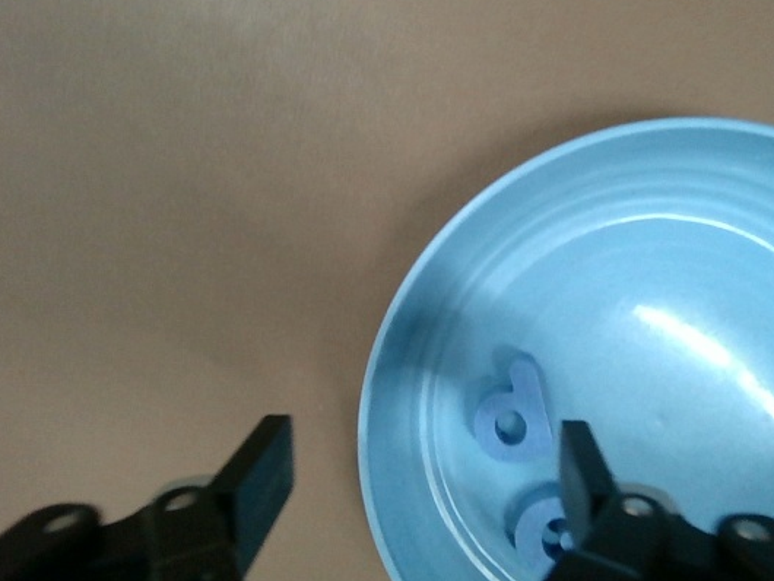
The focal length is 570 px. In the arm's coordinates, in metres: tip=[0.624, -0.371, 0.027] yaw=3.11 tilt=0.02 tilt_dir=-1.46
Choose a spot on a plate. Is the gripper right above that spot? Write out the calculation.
Plate: at (698, 286)
Spot straight below the gripper: (431, 422)
Offset right in the image ≈ 0.090 m
Offset up in the image ≈ 0.044 m
Image right, in the arm's axes = (cos(yaw), sin(yaw)) = (cos(3.11), sin(3.11)) = (-1.000, 0.032)
Image up, in the arm's axes = (-sin(yaw), cos(yaw)) = (-0.032, -1.000)
Move = offset right × image right + offset up × image up = 0.090 × (-1.000, 0.032) + 0.044 × (-0.032, -1.000) = (-0.091, -0.041) m
Goal = tip + move = (0.624, -0.371) + (-0.091, -0.041) = (0.533, -0.412) m
Length of the move = √((-0.091)² + (-0.041)²) = 0.100 m
Lined up (within 0.02 m)? 0.100 ≥ 0.02, so no
